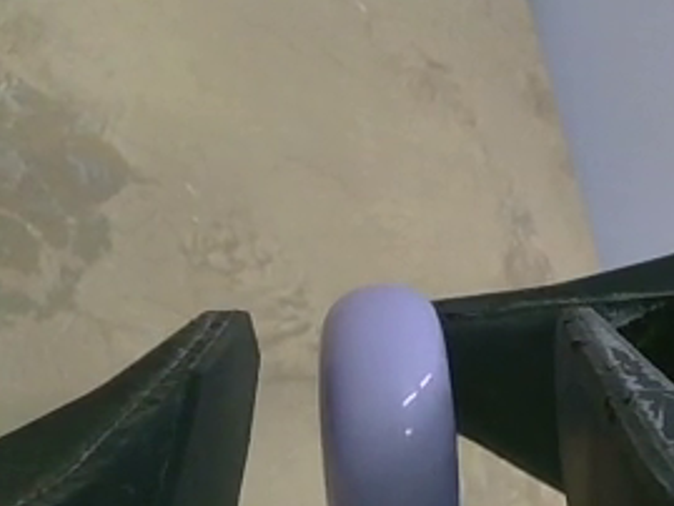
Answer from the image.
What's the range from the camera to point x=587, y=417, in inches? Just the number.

4.5

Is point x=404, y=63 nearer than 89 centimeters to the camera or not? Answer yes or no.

Yes.

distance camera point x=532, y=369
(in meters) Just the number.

0.190

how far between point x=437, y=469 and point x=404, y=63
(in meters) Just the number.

0.444

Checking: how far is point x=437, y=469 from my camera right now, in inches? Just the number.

5.8

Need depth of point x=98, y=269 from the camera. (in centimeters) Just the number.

33.0

